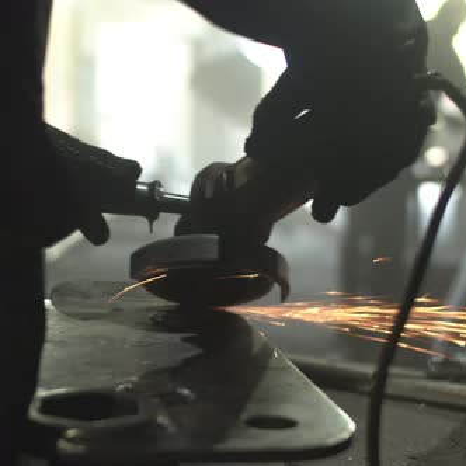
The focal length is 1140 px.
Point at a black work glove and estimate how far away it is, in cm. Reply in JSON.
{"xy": [93, 181], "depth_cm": 87.1}
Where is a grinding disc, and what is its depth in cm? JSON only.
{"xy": [208, 270], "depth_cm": 91.1}
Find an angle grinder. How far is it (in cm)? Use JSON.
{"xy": [212, 247], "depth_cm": 89.2}
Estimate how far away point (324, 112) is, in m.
0.804
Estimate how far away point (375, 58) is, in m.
0.759
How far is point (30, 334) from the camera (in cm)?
68.0
